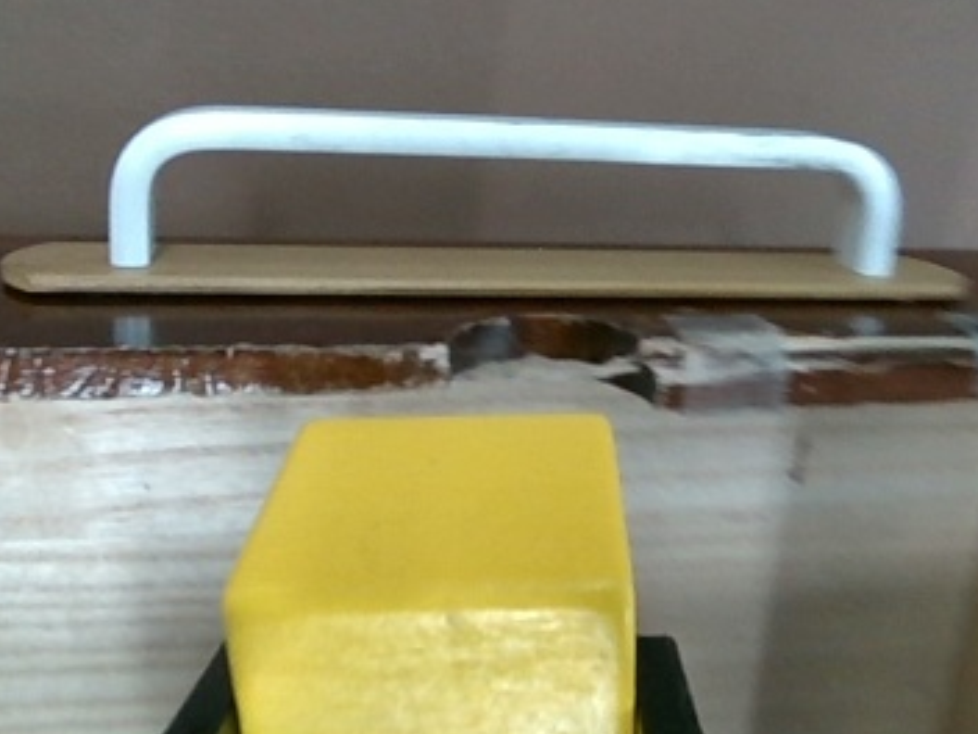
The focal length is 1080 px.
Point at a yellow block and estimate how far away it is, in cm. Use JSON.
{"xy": [429, 649], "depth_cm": 13.1}
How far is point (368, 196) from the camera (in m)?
0.362
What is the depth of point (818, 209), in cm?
39.8
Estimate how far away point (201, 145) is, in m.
0.204
